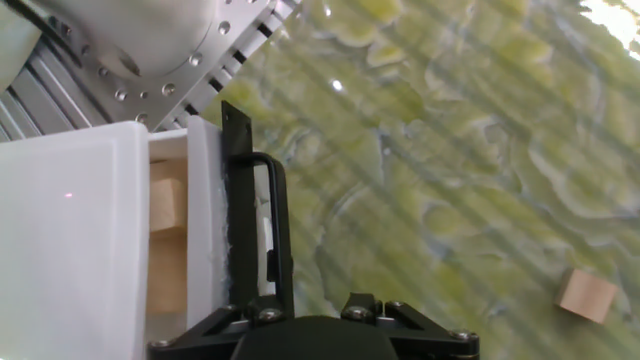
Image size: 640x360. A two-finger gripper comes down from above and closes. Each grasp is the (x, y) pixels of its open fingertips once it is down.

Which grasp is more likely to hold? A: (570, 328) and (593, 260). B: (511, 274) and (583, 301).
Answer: A

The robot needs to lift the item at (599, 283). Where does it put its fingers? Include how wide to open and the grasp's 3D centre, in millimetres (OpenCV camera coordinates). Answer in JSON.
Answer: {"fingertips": [[544, 278], [618, 309]], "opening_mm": 54, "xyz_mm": [199, 91, 350]}

